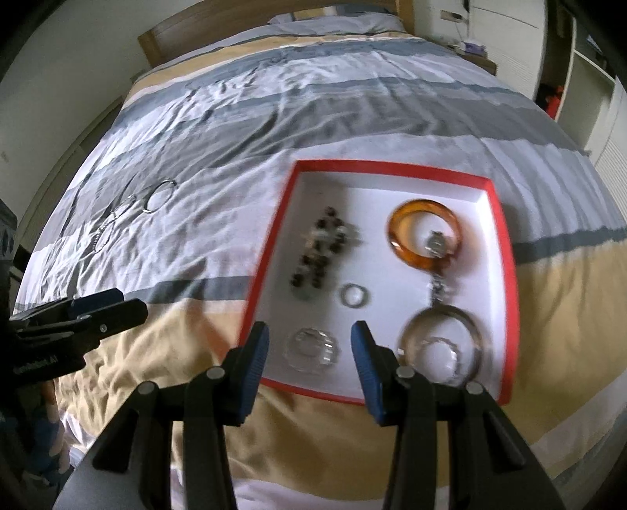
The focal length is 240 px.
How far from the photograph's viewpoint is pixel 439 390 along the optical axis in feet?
0.220

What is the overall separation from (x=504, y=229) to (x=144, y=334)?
1.176ft

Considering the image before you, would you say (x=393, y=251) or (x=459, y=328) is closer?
(x=459, y=328)

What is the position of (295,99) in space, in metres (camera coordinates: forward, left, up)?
(0.393, 0.029, 0.325)

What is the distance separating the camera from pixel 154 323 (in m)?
0.208

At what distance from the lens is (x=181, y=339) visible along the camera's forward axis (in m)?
0.190

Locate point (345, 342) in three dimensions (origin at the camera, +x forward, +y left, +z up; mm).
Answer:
(184, -28, -62)

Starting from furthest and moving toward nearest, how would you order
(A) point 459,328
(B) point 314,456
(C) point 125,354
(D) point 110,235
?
(D) point 110,235
(C) point 125,354
(A) point 459,328
(B) point 314,456

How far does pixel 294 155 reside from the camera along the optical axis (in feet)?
0.962

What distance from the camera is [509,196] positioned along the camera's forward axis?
0.203 metres

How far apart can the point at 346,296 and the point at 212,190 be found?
8.76 inches

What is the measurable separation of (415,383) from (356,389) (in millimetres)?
111

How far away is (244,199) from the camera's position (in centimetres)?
27.2

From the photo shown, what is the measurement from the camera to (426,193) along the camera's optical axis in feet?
0.739

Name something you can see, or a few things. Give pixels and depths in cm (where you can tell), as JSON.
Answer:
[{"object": "red tray", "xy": [392, 167], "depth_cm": 21.1}, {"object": "clear bracelet", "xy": [311, 348]}, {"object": "wooden headboard", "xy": [220, 23]}, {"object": "small ring", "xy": [354, 294]}, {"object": "dark beaded bracelet", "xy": [321, 251]}, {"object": "amber bangle", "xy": [423, 235]}]

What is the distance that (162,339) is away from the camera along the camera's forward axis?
0.193 m

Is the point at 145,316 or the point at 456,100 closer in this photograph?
the point at 145,316

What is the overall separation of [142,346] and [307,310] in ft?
0.572
